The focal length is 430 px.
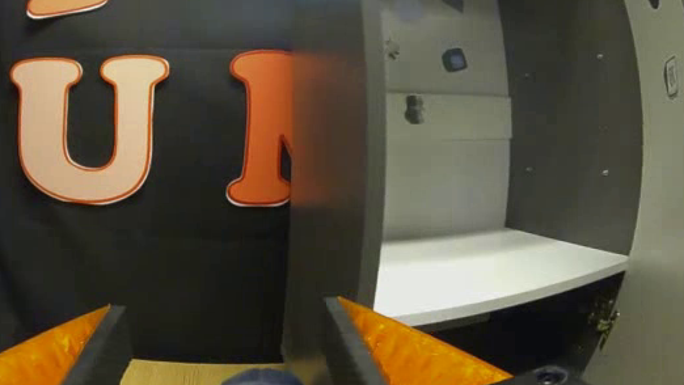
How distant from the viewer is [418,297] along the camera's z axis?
15.12 inches

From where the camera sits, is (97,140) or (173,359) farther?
(173,359)

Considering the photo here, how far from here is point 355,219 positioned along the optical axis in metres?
0.327

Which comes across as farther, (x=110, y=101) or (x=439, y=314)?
(x=110, y=101)

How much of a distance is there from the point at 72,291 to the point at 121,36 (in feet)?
1.939

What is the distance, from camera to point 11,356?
86 mm

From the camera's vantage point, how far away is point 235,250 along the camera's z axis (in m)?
0.738

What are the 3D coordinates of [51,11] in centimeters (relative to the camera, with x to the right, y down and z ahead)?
(-54.9, -39.2, 59.2)

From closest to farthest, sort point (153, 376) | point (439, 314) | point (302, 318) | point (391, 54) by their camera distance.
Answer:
point (439, 314), point (302, 318), point (391, 54), point (153, 376)

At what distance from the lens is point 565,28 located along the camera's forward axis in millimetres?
506

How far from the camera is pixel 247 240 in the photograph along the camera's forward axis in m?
0.740

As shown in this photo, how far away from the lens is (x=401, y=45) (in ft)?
1.981

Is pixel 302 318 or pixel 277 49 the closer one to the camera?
pixel 302 318

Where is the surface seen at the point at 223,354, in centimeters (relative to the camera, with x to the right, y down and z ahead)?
(-21.1, 38.1, 77.4)

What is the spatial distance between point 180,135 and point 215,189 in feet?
0.414

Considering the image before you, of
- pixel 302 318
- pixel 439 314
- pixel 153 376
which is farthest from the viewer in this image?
pixel 153 376

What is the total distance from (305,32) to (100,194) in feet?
1.624

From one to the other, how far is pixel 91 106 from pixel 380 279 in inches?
23.63

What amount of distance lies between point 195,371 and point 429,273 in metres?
0.543

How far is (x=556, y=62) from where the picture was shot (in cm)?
54.2

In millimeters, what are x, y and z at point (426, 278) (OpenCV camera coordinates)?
(95, 106, 444)

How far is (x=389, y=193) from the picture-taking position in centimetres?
62.1

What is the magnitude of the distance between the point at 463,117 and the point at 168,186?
1.698 ft
